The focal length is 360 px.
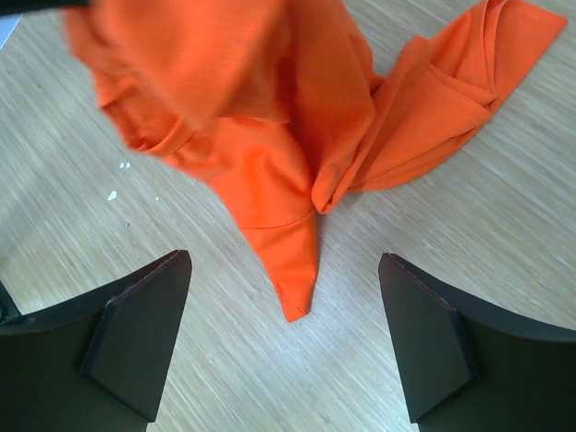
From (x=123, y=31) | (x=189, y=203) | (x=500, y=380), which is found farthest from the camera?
(x=189, y=203)

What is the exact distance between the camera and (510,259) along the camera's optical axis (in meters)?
0.314

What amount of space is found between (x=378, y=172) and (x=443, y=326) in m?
0.262

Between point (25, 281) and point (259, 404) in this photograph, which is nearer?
point (259, 404)

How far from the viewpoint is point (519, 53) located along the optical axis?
31.8 cm

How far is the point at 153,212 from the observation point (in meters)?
0.444

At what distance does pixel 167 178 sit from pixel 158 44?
343 millimetres

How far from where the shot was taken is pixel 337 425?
0.349m

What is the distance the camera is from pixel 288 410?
0.366 meters

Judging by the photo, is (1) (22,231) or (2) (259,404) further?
(1) (22,231)

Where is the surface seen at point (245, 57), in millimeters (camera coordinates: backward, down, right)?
(-121, -53, -14)

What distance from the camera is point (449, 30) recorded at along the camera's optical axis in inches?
13.24

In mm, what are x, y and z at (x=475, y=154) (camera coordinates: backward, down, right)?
(-331, -56, 173)

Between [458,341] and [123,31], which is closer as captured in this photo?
[458,341]

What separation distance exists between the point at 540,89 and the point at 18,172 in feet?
2.168

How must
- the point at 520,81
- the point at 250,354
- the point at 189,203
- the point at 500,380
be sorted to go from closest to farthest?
the point at 500,380
the point at 520,81
the point at 250,354
the point at 189,203

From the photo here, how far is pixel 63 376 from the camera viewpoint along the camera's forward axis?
6.8cm

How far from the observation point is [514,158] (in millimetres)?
320

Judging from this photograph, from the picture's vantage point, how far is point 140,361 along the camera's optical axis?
10.3 centimetres

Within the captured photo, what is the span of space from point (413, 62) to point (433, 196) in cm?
12.4

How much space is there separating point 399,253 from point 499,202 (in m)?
0.098

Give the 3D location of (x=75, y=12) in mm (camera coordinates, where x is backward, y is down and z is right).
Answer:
(-132, -75, -78)

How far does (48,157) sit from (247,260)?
1.134 ft
